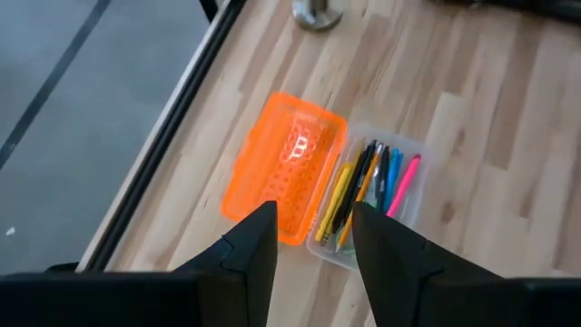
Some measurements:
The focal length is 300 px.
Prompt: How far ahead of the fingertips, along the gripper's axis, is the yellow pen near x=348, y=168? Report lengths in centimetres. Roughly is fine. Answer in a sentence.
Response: In the gripper's forward direction, the gap from the tips to the yellow pen near x=348, y=168 measures 35 cm.

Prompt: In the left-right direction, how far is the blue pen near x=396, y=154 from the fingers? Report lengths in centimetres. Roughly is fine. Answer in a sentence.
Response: Measured sideways from the fingers, the position of the blue pen near x=396, y=154 is 15 cm right.

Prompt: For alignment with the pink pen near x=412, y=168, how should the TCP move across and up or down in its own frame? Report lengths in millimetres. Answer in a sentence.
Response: Aligning the claw with the pink pen near x=412, y=168 in the gripper's own frame takes 176 mm right and 105 mm down.

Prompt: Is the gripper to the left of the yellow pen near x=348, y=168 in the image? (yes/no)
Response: Yes

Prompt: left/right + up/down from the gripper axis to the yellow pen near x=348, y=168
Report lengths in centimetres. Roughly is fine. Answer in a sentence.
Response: In the gripper frame, pointing the fingers straight at the yellow pen near x=348, y=168 calls for a shift of 8 cm right and 11 cm down.

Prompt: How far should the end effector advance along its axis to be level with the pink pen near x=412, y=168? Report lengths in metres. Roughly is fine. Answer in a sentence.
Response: The axial distance from the jaws to the pink pen near x=412, y=168 is 0.33 m.

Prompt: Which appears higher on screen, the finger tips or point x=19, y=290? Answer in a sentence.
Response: In the 2D image, the finger tips appear higher than point x=19, y=290.

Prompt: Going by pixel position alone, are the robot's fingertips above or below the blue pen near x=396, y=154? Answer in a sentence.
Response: The robot's fingertips appear below the blue pen near x=396, y=154 in the camera image.

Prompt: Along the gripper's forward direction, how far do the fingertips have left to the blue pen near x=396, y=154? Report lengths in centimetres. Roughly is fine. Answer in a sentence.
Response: Looking down the gripper's axis, the fingertips are behind the blue pen near x=396, y=154 by 35 cm.

